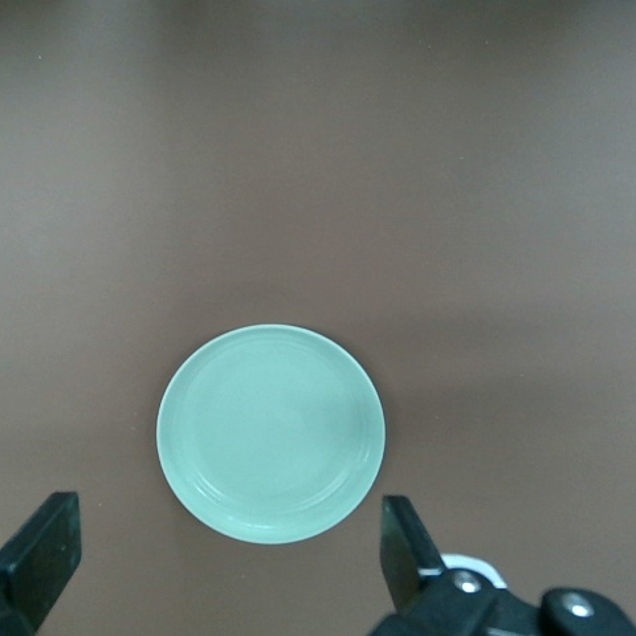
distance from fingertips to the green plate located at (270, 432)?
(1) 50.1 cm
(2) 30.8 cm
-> 2
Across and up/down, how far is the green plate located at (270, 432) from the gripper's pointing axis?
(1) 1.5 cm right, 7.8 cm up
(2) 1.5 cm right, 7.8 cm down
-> 2
